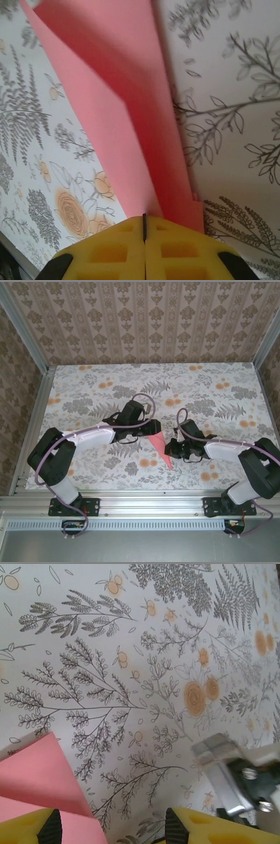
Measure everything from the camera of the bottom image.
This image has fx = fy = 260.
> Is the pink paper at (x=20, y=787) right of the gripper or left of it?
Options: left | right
left
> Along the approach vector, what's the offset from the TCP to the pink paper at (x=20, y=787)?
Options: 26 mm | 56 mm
56 mm
